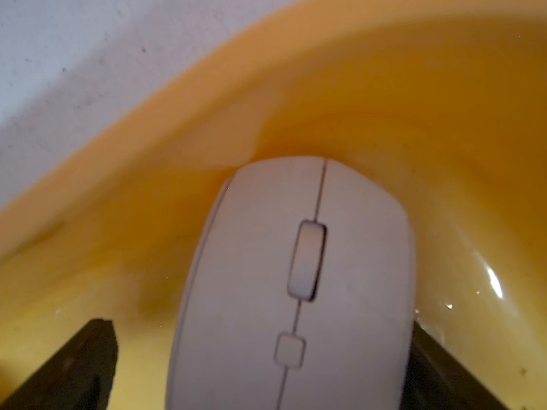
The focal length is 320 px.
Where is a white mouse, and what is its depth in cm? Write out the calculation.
Pixel: (295, 330)
Edge pixels: (184, 296), (412, 308)
Size in the image = √((412 - 184)² + (308 - 296)²) = 228 px
Actual size ≈ 5.2 cm
Distance from the camera = focal length · actual size / size in the image = 320 · 5.2 / 228 = 7.3 cm
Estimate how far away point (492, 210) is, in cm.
9.2
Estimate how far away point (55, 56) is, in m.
0.115
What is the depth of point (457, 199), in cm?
9.4
